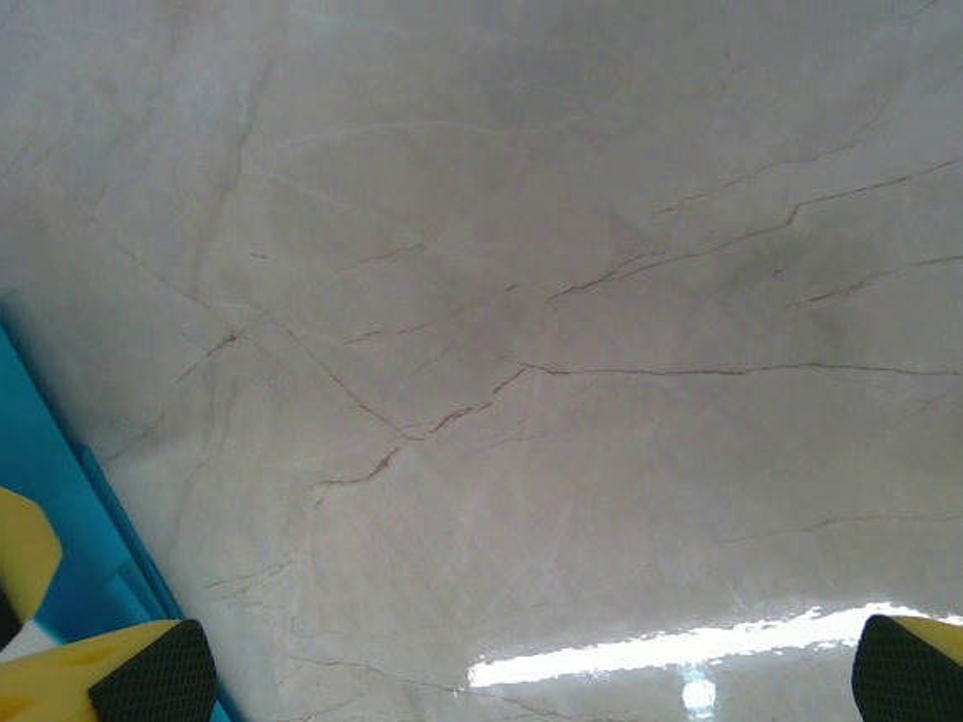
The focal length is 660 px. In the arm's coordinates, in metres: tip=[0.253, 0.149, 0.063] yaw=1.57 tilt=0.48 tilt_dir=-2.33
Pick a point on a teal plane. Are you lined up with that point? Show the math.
Teal plane: at (96, 578)
Spot straight below the gripper: (619, 532)
Gap right in the image: about -0.152 m
Gap up in the image: about -0.027 m
Image right, in the arm's axes = (cos(yaw), sin(yaw)) = (cos(1.57), sin(1.57)) = (0.001, 1.000)
Image up, in the arm's axes = (-sin(yaw), cos(yaw)) = (-1.000, 0.001)
Move = gap right * image right + gap up * image up = -0.152 * (0.001, 1.000) + (-0.027) * (-1.000, 0.001) = (0.027, -0.152) m
Target = tip + move = (0.253, 0.149) + (0.027, -0.152) = (0.280, -0.003) m
Length of the move = sqrt(0.027^2 + (-0.152)^2) = 0.154 m
Lined up (within 0.02 m)? 0.154 >= 0.02, so no
